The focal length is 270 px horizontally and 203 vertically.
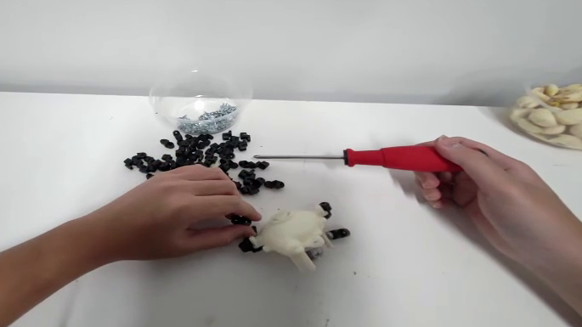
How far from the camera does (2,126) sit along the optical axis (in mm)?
299

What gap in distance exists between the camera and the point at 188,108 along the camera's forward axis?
14.47 inches

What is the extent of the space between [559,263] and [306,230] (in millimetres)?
177

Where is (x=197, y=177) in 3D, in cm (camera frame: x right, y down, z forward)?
(-8.6, 1.9, 24.3)

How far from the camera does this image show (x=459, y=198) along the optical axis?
0.353m

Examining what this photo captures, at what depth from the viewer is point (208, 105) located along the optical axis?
1.239ft

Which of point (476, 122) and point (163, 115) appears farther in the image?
point (476, 122)

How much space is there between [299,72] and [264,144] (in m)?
0.171

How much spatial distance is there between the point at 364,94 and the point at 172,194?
0.376 m

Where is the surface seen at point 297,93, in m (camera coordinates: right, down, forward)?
(0.011, -0.151, 0.433)

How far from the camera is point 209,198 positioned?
22.6cm

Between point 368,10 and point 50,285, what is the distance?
0.536 meters

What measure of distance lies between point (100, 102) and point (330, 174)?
36.5 centimetres

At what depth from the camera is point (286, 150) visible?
1.179 ft

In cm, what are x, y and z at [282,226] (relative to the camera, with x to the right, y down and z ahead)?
(-1.1, 7.2, 26.7)

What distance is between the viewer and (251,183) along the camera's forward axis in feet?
1.058

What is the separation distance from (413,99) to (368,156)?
0.840 ft

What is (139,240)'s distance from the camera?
8.37 inches

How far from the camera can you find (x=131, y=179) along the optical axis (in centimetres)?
29.9
